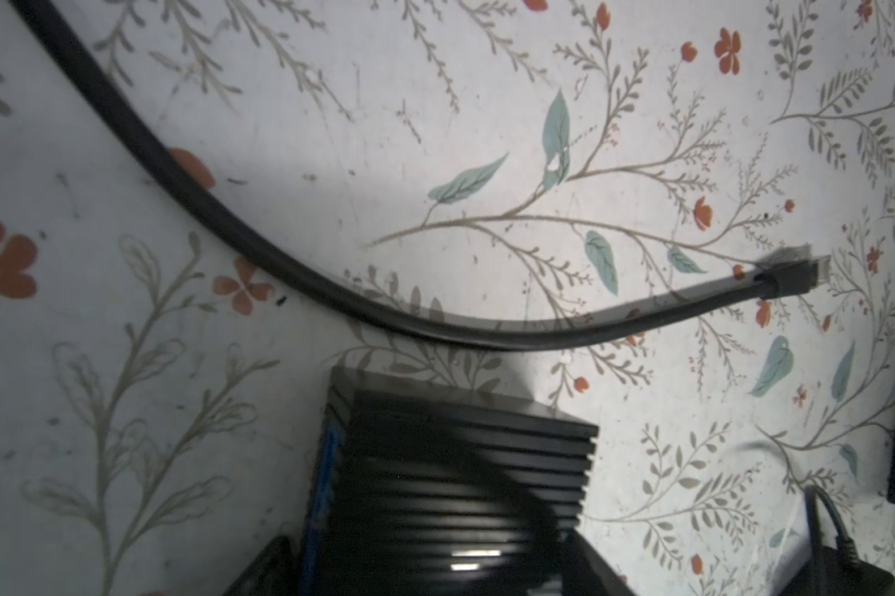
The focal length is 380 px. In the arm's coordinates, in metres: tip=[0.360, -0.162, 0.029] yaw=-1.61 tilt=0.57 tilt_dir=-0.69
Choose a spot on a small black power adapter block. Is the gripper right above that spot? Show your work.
Small black power adapter block: at (861, 588)
Spot straight below the gripper: (422, 560)
Gap right in the image ~ 0.217 m
Gap up in the image ~ -0.060 m
Image right, in the arm's axes = (cos(yaw), sin(yaw)) = (cos(-1.61), sin(-1.61)) = (-0.039, -0.999)
Image up, in the arm's axes = (-sin(yaw), cos(yaw)) = (0.999, -0.039)
Move = gap right * image right + gap up * image up = 0.217 * (-0.039, -0.999) + (-0.060) * (0.999, -0.039) = (-0.068, -0.214) m
New position = tip + move = (0.360, -0.162) + (-0.068, -0.214) = (0.292, -0.376) m
Distance to move = sqrt((-0.068)**2 + (-0.214)**2) = 0.225 m
Lined up (within 0.02 m)? 0.225 >= 0.02, so no
